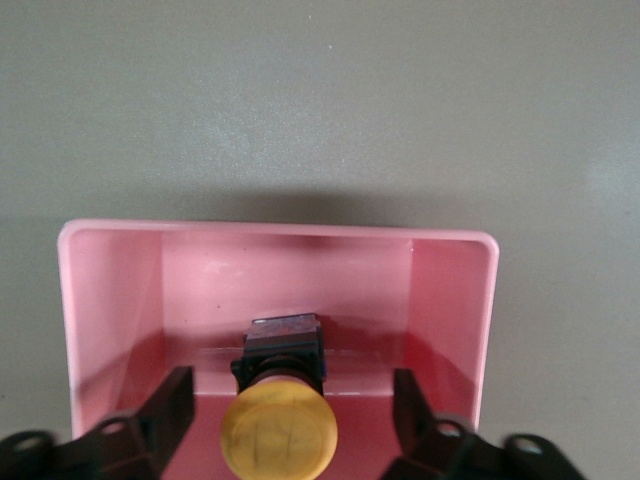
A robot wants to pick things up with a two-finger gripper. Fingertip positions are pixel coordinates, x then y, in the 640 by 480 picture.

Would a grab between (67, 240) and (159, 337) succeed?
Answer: No

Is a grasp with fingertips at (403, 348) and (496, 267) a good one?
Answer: No

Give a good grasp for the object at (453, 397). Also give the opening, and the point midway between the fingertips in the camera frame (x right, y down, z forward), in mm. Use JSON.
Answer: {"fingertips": [[290, 252], [292, 190]], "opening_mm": 26, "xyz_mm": [-13, -8, 165]}

